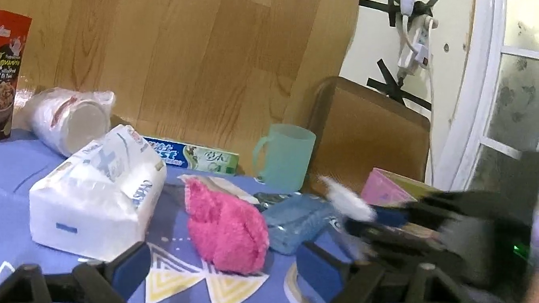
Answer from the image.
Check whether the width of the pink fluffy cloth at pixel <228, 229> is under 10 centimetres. Yes
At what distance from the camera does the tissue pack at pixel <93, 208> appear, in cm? 18.1
